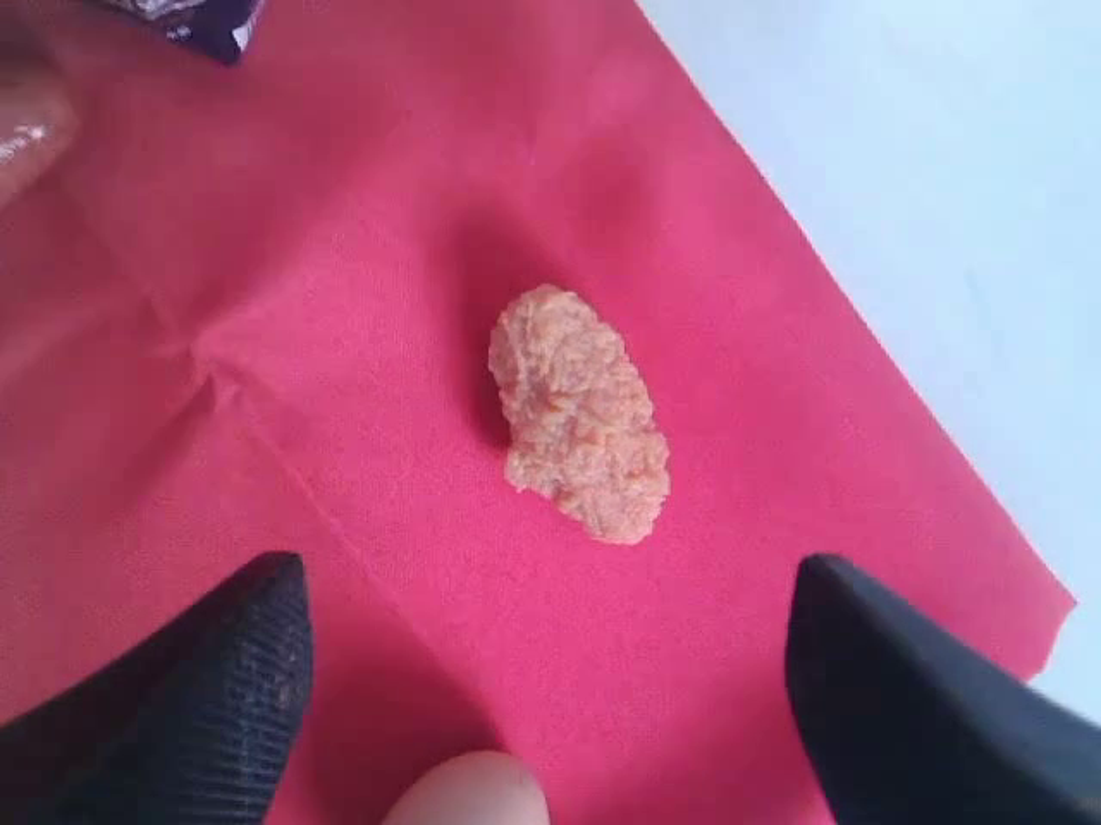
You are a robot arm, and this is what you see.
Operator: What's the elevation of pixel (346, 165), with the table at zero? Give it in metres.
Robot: 0.000
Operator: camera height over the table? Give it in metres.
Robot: 0.235
